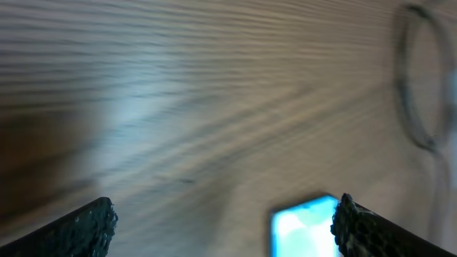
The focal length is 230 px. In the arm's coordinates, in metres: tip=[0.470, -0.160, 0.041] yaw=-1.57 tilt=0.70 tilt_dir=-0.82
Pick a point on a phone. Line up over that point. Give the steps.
Phone: at (302, 238)
Where the gripper would land: (183, 185)
Offset right in the image ≈ 0.098 m
Offset up in the image ≈ -0.053 m
Image right, in the arm's axes = (cos(yaw), sin(yaw)) = (cos(-1.57), sin(-1.57)) = (0.001, -1.000)
Image up, in the arm's axes = (-sin(yaw), cos(yaw)) = (1.000, 0.001)
Move = offset right · image right + offset up · image up = 0.098 · (0.001, -1.000) + (-0.053) · (1.000, 0.001) = (-0.053, -0.098) m
Target = tip + move = (0.470, -0.160) + (-0.053, -0.098) = (0.417, -0.258) m
Distance to move = √((-0.053)² + (-0.098)²) = 0.111 m
Lined up before moving (within 0.02 m)? 0.111 ≥ 0.02, so no
